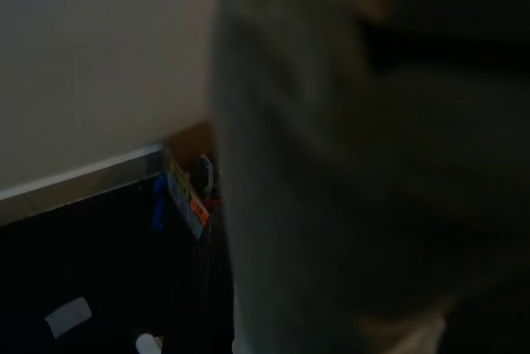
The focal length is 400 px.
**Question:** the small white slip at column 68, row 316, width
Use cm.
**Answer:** 4.5 cm

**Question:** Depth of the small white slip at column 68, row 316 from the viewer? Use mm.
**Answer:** 677 mm

